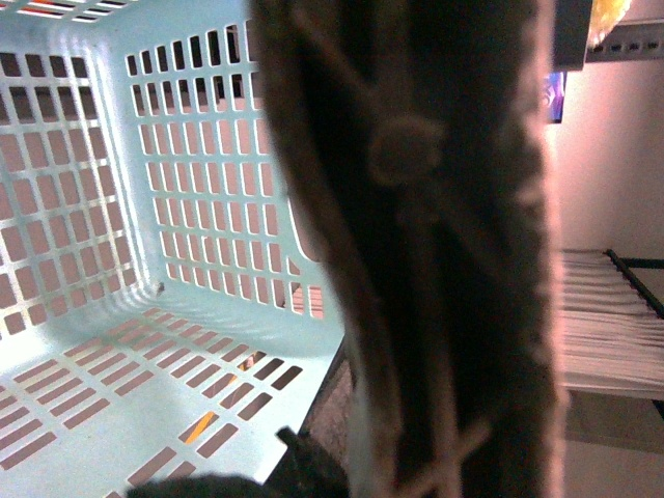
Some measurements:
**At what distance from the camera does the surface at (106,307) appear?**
0.328 metres.

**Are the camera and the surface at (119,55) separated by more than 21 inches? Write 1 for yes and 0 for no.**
0

